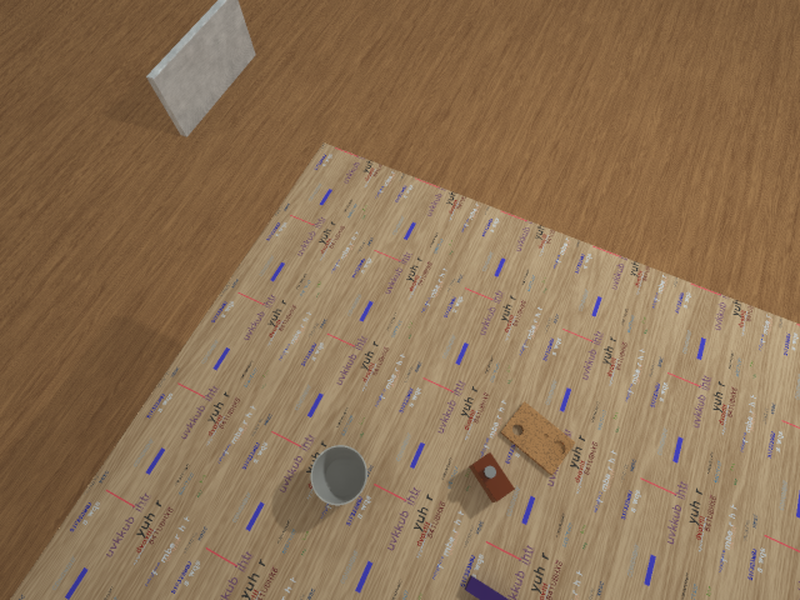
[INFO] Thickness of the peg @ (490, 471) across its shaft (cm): 1.7
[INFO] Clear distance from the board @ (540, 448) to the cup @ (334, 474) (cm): 22.4
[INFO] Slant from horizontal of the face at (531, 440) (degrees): 0
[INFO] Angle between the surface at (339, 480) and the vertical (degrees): 90
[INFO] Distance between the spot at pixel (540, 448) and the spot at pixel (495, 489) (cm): 10.8
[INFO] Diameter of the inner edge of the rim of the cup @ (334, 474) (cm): 7.8
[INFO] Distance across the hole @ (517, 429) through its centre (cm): 1.8
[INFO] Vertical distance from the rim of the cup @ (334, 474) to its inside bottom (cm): 5.5
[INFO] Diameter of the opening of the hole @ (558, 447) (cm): 2.1
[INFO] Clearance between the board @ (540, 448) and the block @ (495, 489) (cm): 4.3
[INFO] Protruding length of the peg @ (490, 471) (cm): 1.6
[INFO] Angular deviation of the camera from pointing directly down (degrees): 23
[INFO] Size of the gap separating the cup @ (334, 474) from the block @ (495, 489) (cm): 15.8
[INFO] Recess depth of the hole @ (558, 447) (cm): 0.5
